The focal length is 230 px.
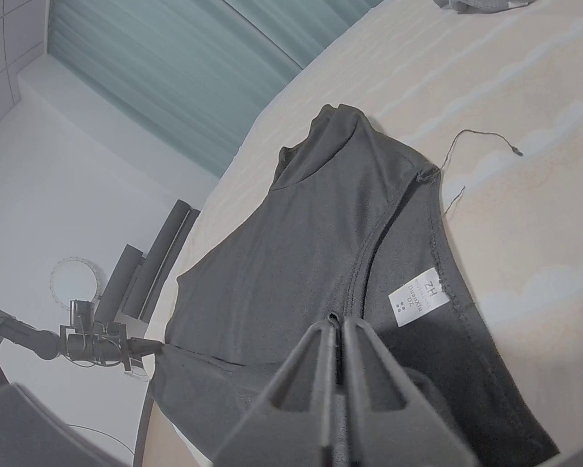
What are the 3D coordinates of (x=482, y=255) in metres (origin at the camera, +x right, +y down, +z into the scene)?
(0.094, 0.014, 0.094)

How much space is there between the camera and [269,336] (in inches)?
8.05

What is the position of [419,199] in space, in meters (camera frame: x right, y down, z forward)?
(0.084, -0.021, 0.138)

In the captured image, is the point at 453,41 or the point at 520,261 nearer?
the point at 520,261

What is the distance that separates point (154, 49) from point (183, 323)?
2.112 meters

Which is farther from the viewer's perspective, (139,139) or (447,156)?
(139,139)

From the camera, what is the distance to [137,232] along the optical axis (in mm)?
2069

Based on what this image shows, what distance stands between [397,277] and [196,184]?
108.31 inches

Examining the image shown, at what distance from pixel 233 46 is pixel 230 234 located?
5.228 ft

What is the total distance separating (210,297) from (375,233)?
0.312 m

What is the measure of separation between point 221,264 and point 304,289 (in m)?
0.248

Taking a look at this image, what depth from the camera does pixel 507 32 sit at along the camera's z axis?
0.108 metres

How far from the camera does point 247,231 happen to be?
1.218 feet

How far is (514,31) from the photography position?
10.1cm

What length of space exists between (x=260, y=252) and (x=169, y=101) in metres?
2.305

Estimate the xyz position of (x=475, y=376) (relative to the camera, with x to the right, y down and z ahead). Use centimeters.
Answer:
(7.3, 6.4, 7.2)

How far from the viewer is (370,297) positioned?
13.9 cm

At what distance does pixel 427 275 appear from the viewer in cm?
11.0

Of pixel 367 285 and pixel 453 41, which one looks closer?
pixel 367 285

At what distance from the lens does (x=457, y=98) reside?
0.143 m

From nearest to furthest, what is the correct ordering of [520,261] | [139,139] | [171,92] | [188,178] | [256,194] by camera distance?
[520,261] < [256,194] < [171,92] < [139,139] < [188,178]

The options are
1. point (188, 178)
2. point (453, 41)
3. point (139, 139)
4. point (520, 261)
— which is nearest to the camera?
point (520, 261)

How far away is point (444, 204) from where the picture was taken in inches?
4.88
